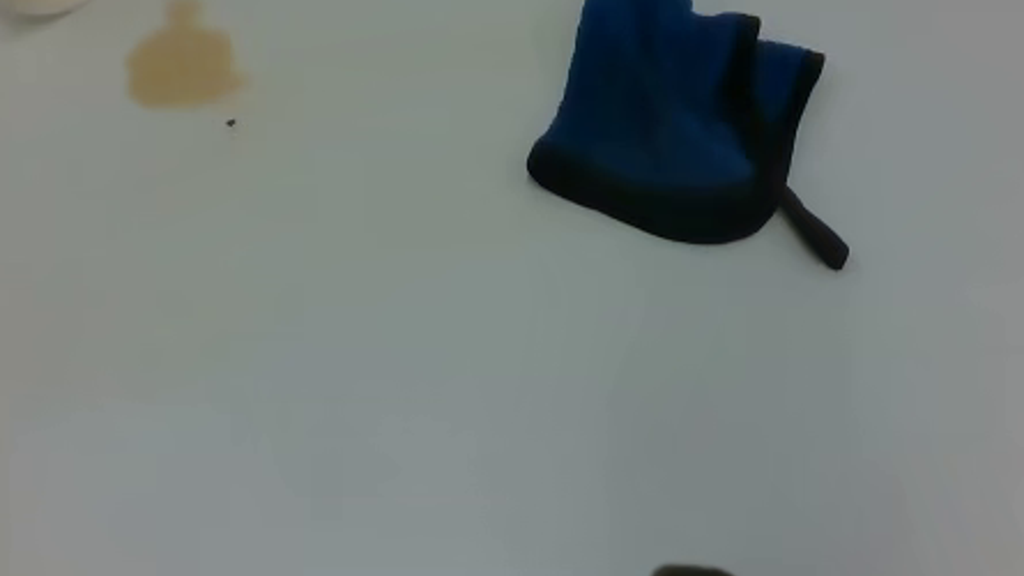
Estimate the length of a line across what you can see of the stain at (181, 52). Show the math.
True size ≈ 4.5 cm
Endpoints: (130, 71), (225, 37)
Size in the image = √((225 − 130)² + (71 − 37)²) = 101 px
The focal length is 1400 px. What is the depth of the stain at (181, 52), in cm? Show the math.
Depth = focal length × true size ÷ size in the image = 1400 × 4.5 ÷ 101 = 62.4 cm
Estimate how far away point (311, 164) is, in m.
0.589
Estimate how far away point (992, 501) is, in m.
0.500
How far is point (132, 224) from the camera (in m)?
0.575
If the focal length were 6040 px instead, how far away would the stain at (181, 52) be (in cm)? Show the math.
Depth = focal length × true size ÷ size in the image = 6040 × 4.5 ÷ 101 = 269.1 cm
